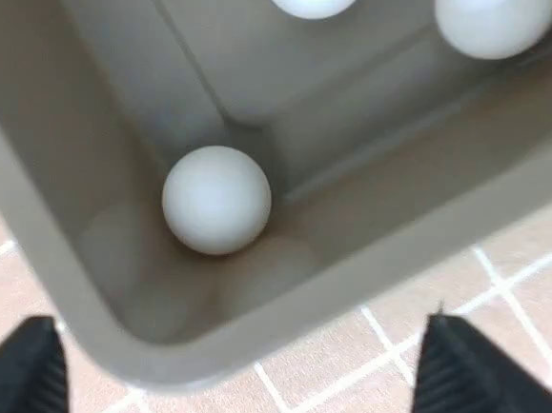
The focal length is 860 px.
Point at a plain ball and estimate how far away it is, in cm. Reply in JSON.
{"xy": [218, 188], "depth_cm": 29.6}
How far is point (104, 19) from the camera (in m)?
0.336
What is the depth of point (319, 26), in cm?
32.3
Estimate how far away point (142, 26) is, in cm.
33.4
